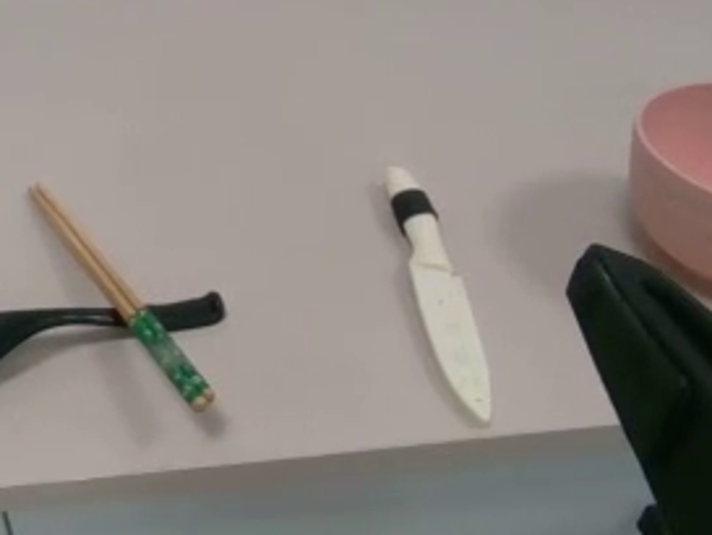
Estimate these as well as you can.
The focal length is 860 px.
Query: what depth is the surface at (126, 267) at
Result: approximately 0.473 m
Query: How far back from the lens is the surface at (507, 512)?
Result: approximately 0.472 m
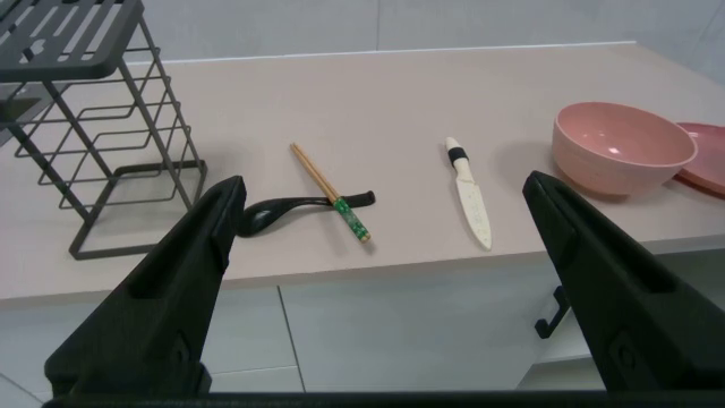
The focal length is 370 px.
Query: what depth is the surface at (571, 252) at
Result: approximately 0.102 m
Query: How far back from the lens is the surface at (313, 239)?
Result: approximately 0.408 m
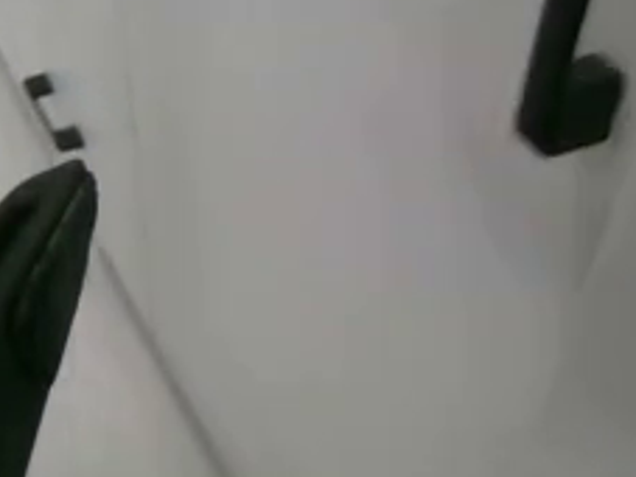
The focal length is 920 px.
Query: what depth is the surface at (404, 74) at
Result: approximately 0.277 m
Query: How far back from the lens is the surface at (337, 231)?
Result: approximately 0.360 m
